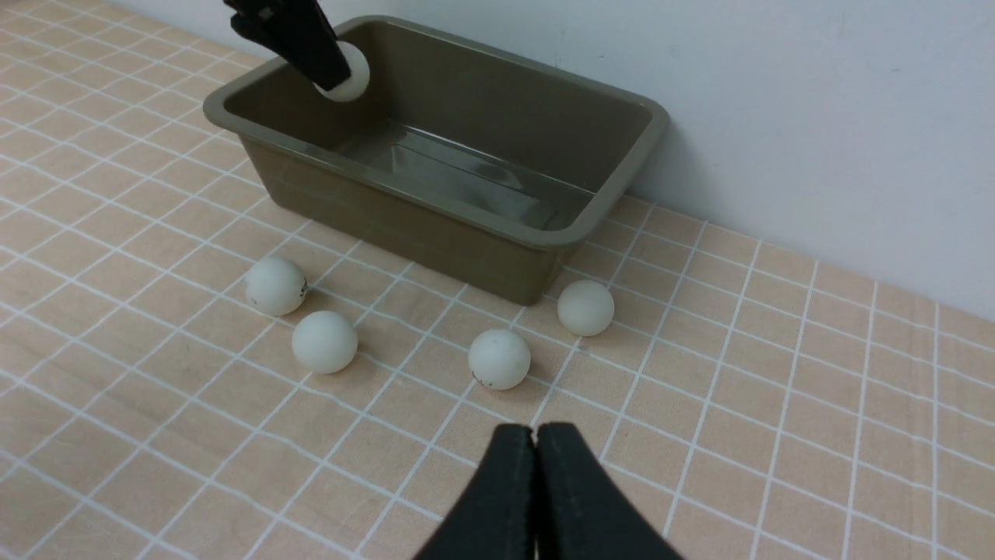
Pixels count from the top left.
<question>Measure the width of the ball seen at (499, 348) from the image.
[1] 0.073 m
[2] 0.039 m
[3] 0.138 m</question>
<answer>2</answer>
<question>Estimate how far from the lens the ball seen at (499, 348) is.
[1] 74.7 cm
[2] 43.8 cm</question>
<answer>2</answer>
